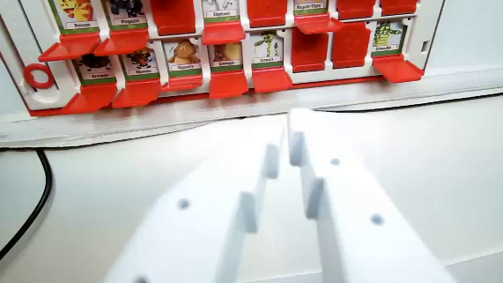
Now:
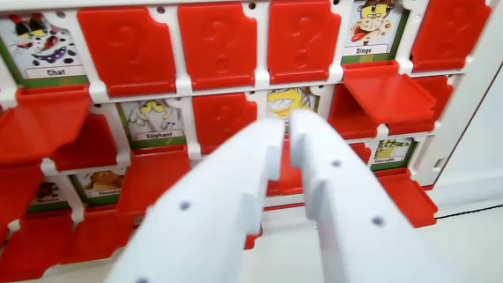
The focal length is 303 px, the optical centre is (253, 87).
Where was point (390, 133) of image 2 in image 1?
[383, 12]
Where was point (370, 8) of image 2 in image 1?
out of view
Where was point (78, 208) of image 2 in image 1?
[165, 73]
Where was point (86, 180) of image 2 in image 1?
[171, 53]
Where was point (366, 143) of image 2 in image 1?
[366, 23]
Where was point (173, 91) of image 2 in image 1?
out of view
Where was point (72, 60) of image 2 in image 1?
out of view
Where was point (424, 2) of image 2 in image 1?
out of view
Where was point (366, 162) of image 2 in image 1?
[369, 41]
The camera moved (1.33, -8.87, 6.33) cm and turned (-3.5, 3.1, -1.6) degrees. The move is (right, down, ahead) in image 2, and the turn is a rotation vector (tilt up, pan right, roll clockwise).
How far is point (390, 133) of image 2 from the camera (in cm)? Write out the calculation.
Same point in image 1: (383, 12)
Lens distortion: small
With the camera's turn undone = (383, 12) rotated by (3.5, -3.1, 1.6) degrees = (368, -3)
Disparity in y = -3 - 133 = -136 px
Pixels from centre = -3 - 87 = -90 px
Depth = (focal length · move down - pixels from centre · move ahead) / disparity = (303 · (-8.87) - (-90) · 6.33) / (-136) = (-2687.61 - (-569.7)) / (-136) = -2117.91 / (-136) = 15.6 cm
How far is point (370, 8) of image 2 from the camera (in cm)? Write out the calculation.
Same point in image 1: out of view, so can't triangulate
Estimated depth ≈ 12.2 cm
